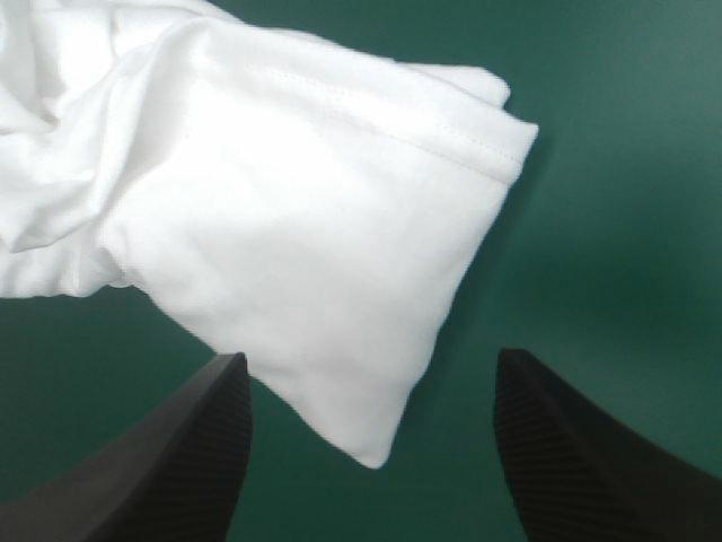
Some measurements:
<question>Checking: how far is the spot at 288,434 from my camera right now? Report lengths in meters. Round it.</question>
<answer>0.24</answer>
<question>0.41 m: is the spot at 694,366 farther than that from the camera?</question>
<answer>no</answer>
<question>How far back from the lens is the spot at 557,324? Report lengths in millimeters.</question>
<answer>183</answer>
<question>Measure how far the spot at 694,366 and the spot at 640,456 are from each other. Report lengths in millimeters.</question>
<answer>106</answer>
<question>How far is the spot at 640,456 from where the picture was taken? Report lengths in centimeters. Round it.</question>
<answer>8</answer>
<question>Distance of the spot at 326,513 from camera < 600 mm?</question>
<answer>yes</answer>
